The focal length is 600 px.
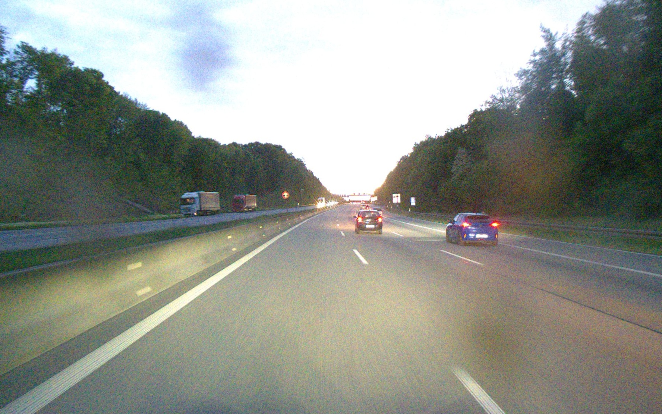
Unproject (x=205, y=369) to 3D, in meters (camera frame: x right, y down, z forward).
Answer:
(-1.20, 1.49, 5.77)

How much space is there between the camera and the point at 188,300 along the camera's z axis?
10034 millimetres

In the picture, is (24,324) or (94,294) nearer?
(24,324)

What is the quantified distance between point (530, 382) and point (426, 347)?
1492 mm

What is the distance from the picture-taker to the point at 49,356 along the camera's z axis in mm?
6210

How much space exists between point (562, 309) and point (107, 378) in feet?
23.4

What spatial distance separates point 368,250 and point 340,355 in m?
16.5

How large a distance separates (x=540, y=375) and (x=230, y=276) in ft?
29.5

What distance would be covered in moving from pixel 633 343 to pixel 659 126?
41.7 meters

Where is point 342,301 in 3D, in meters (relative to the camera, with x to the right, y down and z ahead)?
(0.19, 1.52, 10.19)

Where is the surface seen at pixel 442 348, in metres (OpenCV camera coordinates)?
(1.26, 1.52, 6.79)

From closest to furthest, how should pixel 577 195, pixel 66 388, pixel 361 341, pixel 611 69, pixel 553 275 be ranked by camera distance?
pixel 66 388 < pixel 361 341 < pixel 553 275 < pixel 577 195 < pixel 611 69

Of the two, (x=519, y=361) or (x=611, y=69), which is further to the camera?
(x=611, y=69)

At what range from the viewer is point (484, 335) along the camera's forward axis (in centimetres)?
748

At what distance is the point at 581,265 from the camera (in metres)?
17.4

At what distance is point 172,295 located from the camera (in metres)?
10.6

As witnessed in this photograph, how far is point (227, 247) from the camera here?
1935 cm

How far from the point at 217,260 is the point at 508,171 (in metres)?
65.3

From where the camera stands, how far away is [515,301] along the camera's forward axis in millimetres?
10527

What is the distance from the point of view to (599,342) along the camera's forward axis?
7.25 metres

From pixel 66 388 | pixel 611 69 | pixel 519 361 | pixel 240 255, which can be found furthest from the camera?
pixel 611 69

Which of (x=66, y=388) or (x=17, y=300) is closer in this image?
(x=66, y=388)

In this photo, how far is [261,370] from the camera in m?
5.79
